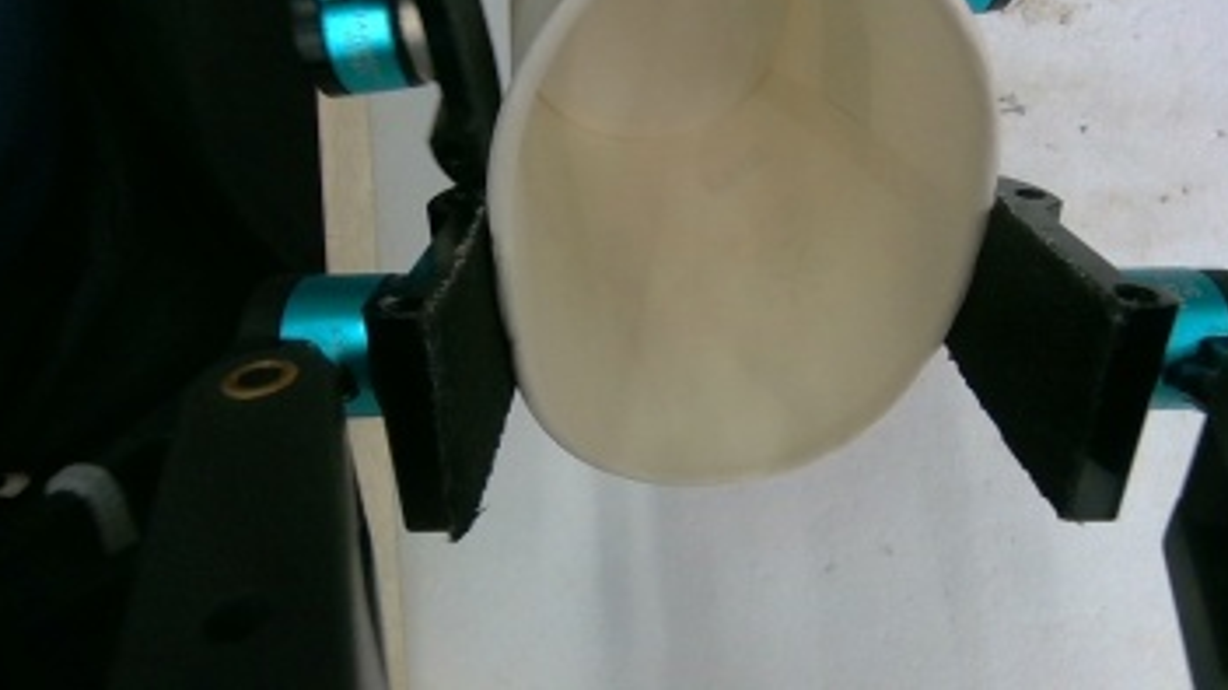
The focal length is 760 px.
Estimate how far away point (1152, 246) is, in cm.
19.3
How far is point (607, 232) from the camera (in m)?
0.123
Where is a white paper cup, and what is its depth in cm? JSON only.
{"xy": [743, 155], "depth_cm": 13.6}
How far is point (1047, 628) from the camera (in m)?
0.176
